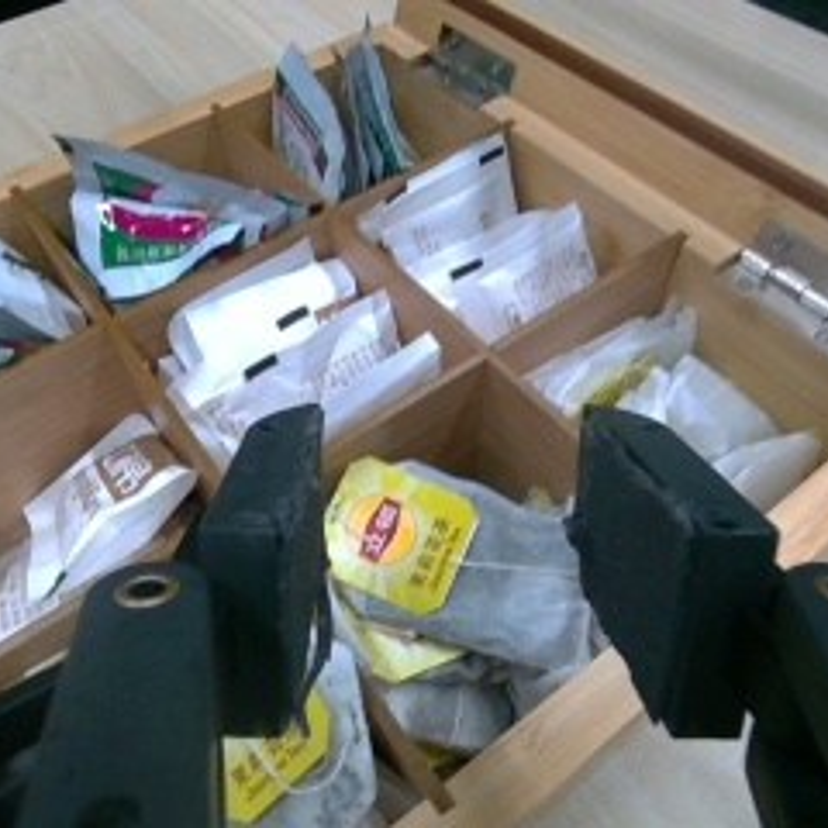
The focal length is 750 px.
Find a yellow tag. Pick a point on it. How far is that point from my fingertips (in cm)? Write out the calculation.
Where the fingertips would meet: pixel (444, 457), depth ~ 11.2 cm
Yellow tag: pixel (398, 522), depth ~ 16.7 cm
Ahead = object depth - fingertip depth = 16.7 - 11.2 = 5.5 cm
Right of the fingertips ~ -0.6 cm
Down from the fingertips ~ 1.8 cm
Distance = sqrt(ahead**2 + right**2 + down**2) = sqrt(5.5**2 + (-0.6)**2 + 1.8**2) = 5.8 cm
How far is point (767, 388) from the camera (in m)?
0.200
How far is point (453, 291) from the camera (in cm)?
20.9
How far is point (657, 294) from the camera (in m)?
0.212
